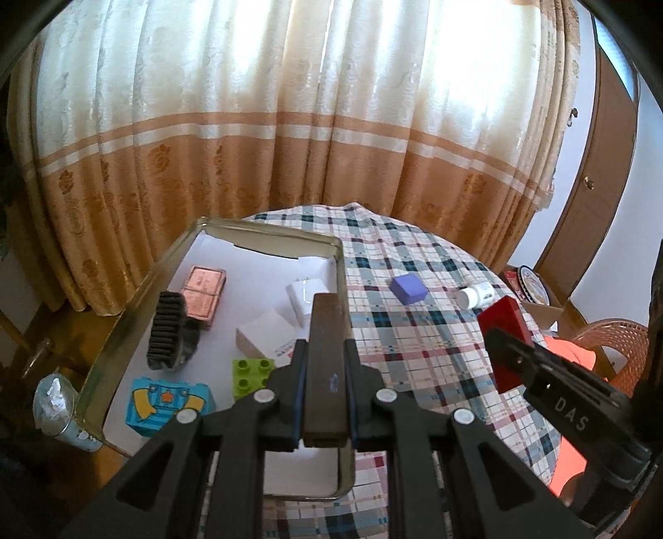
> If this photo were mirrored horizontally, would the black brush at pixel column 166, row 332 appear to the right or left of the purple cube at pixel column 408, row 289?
Right.
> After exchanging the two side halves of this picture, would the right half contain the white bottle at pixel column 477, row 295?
No.
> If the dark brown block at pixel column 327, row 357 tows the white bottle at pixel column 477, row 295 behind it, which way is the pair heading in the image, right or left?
Left.
